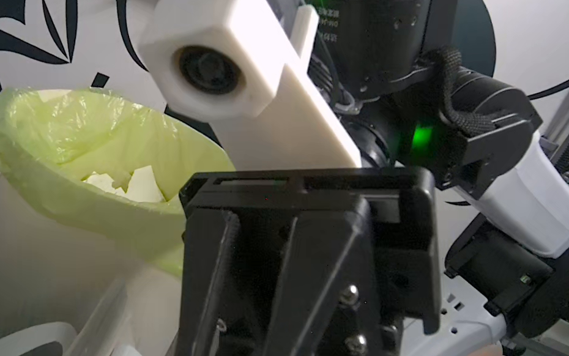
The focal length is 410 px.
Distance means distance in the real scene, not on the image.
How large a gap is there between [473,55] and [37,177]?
0.588 metres

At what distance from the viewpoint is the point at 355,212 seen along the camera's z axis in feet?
0.467

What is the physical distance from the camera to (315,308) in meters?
0.128

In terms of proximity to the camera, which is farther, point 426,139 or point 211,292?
point 426,139

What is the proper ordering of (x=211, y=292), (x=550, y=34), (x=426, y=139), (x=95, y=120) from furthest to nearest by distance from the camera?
(x=550, y=34), (x=95, y=120), (x=426, y=139), (x=211, y=292)

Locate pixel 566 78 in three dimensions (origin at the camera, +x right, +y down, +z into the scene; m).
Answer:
(0.378, -0.128, 0.656)

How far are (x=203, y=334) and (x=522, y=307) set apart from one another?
359 mm

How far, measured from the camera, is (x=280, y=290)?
0.131 metres

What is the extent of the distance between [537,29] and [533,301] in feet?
1.282

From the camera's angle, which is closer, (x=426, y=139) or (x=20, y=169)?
(x=426, y=139)

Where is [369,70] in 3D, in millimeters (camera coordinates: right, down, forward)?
(37, -47, 204)

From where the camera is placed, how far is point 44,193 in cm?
30.1

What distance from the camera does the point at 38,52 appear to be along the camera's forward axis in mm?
596

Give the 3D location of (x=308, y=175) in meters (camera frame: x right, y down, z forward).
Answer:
(0.008, -0.001, 0.160)

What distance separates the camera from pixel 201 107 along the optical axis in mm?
134

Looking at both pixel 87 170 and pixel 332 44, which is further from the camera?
pixel 87 170

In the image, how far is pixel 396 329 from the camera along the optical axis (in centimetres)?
17.3

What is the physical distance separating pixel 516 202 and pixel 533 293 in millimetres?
109

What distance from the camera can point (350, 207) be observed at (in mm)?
143

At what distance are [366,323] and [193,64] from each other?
3.99 inches

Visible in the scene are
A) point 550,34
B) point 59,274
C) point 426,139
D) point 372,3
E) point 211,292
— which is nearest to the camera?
point 211,292

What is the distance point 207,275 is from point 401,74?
5.39 inches

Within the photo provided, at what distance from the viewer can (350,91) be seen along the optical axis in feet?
0.677
